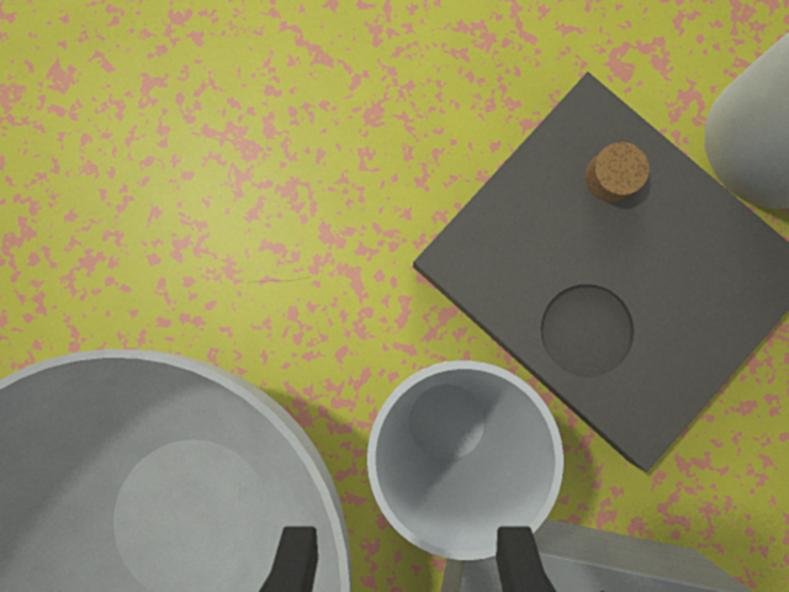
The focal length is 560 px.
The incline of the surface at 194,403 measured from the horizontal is 46°.
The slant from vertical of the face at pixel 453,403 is 90°.
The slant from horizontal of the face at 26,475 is 54°.
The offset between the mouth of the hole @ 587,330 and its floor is 0.5 cm.
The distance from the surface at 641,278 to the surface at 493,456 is 12.1 cm.
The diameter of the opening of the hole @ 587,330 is 4.8 cm.
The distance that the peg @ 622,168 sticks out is 1.6 cm.
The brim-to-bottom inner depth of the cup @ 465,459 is 9.3 cm.
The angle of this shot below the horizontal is 86°.
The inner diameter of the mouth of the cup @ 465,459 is 6.9 cm.
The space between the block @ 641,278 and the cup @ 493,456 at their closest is 2.3 cm.
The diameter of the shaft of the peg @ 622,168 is 2.7 cm.
